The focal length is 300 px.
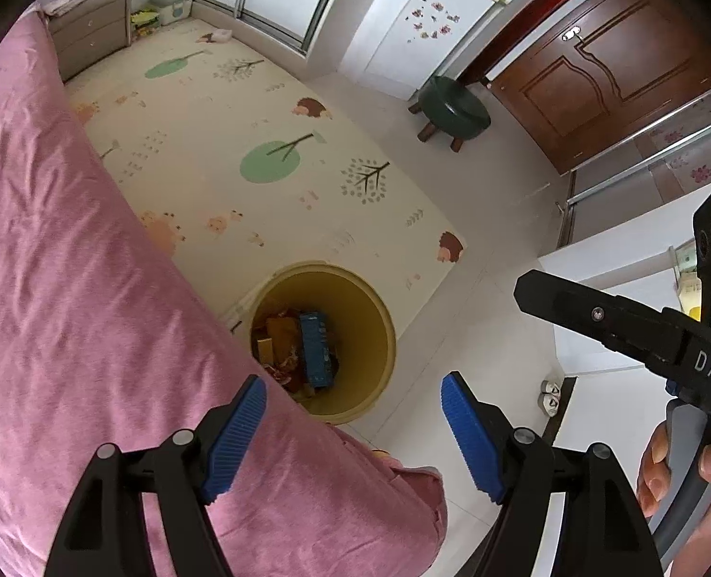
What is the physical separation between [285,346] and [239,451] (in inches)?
24.49

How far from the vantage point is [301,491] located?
0.20 meters

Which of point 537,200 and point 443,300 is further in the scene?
point 537,200

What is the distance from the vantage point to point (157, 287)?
21.9 centimetres

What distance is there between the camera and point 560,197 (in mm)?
1599

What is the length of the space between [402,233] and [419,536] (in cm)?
89.0

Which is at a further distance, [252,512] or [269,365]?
[269,365]

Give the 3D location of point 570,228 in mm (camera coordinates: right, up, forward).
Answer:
(1211, 355, 1319)

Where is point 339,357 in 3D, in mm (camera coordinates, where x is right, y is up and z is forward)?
(-40, -176, 739)

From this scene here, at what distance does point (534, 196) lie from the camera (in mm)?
1505

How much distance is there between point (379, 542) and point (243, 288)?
66.9cm

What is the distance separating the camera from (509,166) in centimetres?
146.7

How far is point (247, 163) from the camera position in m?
0.82

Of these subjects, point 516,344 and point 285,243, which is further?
point 516,344

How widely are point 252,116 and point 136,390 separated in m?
1.01

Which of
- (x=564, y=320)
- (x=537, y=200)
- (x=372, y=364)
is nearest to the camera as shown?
(x=564, y=320)

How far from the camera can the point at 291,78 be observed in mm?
1002

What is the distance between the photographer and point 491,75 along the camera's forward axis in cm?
165.7

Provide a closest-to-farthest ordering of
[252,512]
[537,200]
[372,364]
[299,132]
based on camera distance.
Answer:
[252,512] < [372,364] < [299,132] < [537,200]

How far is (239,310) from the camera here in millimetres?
718

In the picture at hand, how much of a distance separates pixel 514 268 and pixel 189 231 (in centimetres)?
128.8

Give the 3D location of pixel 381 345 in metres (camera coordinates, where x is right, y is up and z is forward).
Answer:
(0.051, -0.114, 0.581)

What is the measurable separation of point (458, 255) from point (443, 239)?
8.3 centimetres
